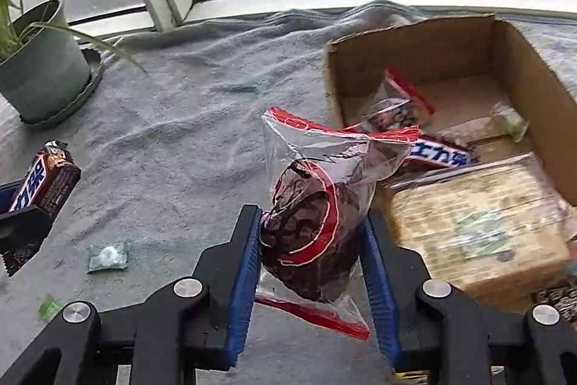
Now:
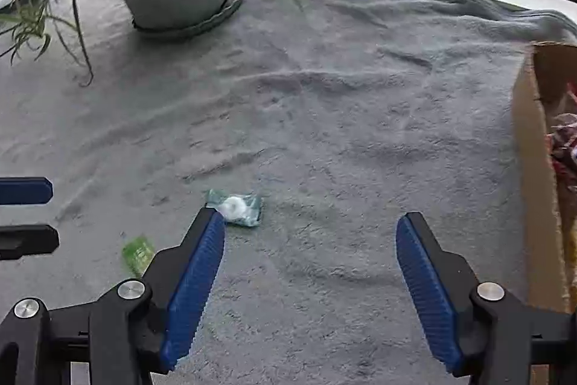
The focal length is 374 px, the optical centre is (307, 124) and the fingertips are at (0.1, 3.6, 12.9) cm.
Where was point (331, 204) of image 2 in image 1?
[179, 236]
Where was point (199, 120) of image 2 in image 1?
[77, 190]
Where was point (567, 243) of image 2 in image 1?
[391, 224]
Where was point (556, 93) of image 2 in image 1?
[375, 82]
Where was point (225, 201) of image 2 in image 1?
[102, 252]
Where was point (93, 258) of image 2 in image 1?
[21, 323]
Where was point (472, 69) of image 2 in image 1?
[297, 82]
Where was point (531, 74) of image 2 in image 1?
[326, 73]
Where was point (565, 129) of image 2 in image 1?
[378, 115]
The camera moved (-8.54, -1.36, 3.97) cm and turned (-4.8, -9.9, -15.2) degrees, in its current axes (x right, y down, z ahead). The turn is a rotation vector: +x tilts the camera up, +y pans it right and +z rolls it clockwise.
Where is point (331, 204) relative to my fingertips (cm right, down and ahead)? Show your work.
Match in image 1: (179, 236)
Lens distortion: too large to triangulate
Estimated depth ≈ 25.7 cm
Right of the camera = (x - centre x) * depth / focal length = (331 - 307) * 25.7 / 374 = 1.6 cm
Down from the camera = (y - centre y) * depth / focal length = (204 - 124) * 25.7 / 374 = 5.5 cm
Offset = (right, down, depth) - fingertips = (1.6, 5.5, 25.7) - (0.1, 3.6, 12.9) = (1.5, 1.9, 12.8) cm
Is that point where the fingertips would close? no
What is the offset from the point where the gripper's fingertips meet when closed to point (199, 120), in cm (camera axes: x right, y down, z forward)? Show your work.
Match in image 1: (77, 190)
Lens distortion: too large to triangulate
Estimated depth ≈ 32.4 cm
Right of the camera ≈ -9.6 cm
Down from the camera ≈ -0.3 cm
Offset = (right, down, depth) - fingertips = (-9.6, -0.3, 32.4) - (0.1, 3.6, 12.9) = (-9.7, -3.9, 19.5) cm
Is that point where the fingertips would close? no
